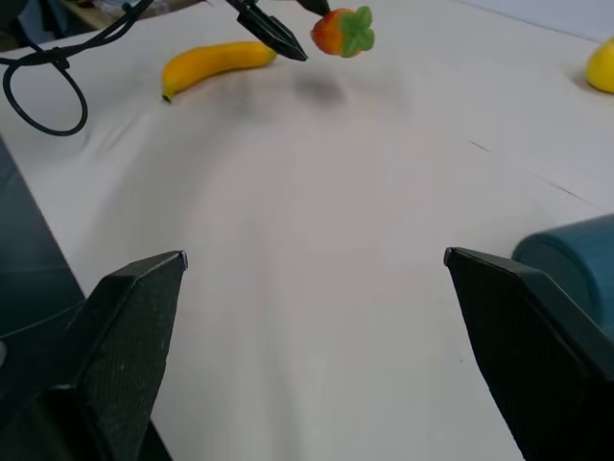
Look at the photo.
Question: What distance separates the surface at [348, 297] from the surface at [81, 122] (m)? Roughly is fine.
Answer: Around 0.37 m.

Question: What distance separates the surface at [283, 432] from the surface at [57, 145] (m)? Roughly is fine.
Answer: Around 0.38 m.

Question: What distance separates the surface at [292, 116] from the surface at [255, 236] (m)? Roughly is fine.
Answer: Around 0.19 m.

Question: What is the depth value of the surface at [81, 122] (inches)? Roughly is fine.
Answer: Around 17 in.

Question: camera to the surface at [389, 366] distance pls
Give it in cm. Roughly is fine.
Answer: Around 23 cm.

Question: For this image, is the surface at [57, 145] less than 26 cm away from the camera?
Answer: No.

